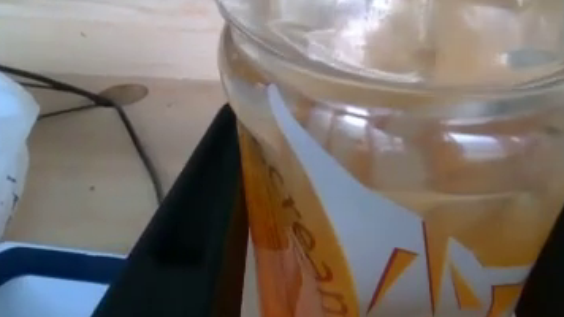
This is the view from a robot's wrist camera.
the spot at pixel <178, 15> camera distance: 48.9 centimetres
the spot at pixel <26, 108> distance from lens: 36.3 centimetres
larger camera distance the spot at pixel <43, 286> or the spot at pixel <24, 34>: the spot at pixel <24, 34>
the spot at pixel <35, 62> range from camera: 56.1 centimetres
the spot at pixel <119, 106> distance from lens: 48.6 centimetres
